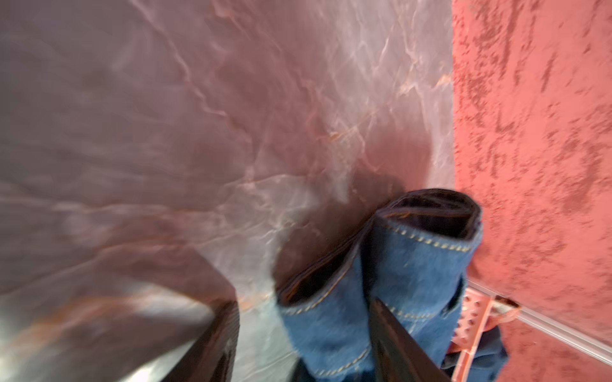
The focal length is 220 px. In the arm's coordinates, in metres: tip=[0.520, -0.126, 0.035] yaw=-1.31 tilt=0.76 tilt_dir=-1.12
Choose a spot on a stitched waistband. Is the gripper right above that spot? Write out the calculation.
Stitched waistband: pixel (413, 258)
Spot straight below the gripper: (300, 312)
Offset right in the image ~ 0.048 m
Offset up in the image ~ 0.017 m
Image right, in the arm's axes = (cos(yaw), sin(yaw)) = (cos(-1.31), sin(-1.31)) = (0.258, -0.966)
Image up, in the arm's axes = (-sin(yaw), cos(yaw)) = (0.966, 0.258)
Move = offset right * image right + offset up * image up = 0.048 * (0.258, -0.966) + 0.017 * (0.966, 0.258) = (0.029, -0.042) m
Target = tip + move = (0.520, -0.126) + (0.029, -0.042) = (0.549, -0.168) m
Distance to move = sqrt(0.029**2 + (-0.042)**2) = 0.051 m
Lined up (within 0.02 m)? 0.051 >= 0.02, so no
